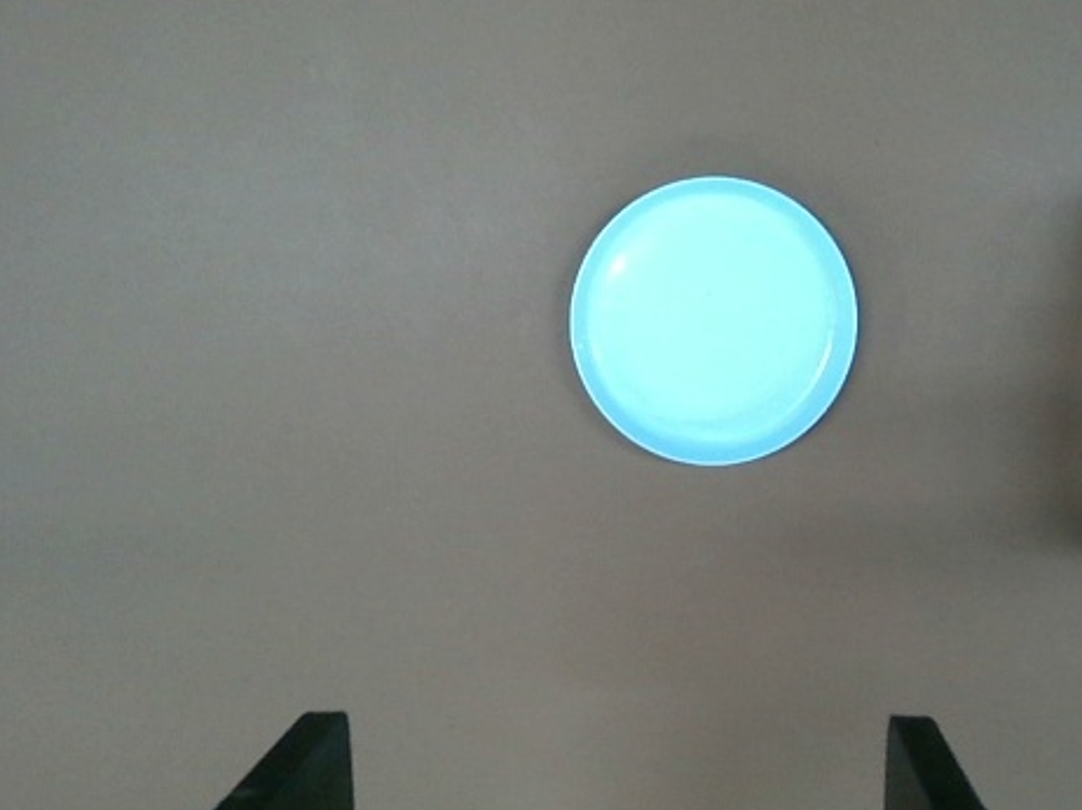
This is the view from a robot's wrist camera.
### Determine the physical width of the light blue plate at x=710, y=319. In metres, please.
0.184 metres.

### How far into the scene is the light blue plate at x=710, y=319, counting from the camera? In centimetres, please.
60.1 centimetres.

